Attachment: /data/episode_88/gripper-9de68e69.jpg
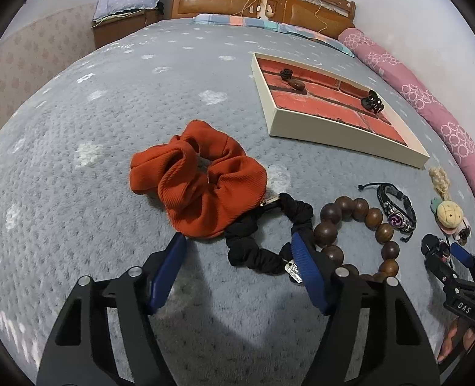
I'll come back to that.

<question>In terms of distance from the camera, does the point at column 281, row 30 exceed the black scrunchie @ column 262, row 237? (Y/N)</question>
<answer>Y.</answer>
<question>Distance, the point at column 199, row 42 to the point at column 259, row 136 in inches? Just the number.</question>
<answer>21.0</answer>
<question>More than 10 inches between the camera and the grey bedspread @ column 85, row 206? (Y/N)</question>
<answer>N.</answer>
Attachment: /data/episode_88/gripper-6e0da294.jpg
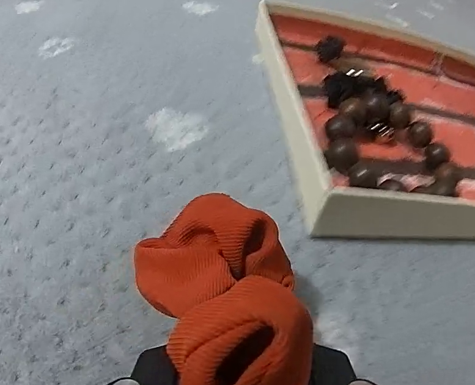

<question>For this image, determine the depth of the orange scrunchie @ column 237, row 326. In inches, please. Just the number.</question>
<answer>2.9</answer>
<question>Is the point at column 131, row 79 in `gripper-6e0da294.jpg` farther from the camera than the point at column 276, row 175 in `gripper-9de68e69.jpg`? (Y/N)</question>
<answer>Y.</answer>
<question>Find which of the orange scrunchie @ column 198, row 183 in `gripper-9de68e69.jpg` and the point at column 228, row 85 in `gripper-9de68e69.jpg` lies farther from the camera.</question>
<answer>point at column 228, row 85 in `gripper-9de68e69.jpg`</answer>
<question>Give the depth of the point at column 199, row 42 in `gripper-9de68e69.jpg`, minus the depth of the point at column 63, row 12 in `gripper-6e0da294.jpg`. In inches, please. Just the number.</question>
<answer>4.8</answer>
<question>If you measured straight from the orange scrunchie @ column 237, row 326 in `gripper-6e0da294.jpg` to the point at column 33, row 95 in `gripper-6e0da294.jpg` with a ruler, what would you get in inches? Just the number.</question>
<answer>9.3</answer>
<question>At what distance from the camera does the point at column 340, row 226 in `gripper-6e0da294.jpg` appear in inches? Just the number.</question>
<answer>7.0</answer>
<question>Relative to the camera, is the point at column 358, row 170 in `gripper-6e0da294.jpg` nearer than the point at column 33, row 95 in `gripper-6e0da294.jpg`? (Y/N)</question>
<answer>Y.</answer>
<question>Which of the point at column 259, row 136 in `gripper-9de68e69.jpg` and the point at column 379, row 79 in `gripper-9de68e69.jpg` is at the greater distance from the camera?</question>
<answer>point at column 379, row 79 in `gripper-9de68e69.jpg`</answer>
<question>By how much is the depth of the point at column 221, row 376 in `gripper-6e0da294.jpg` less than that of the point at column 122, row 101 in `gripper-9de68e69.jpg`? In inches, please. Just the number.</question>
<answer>5.3</answer>
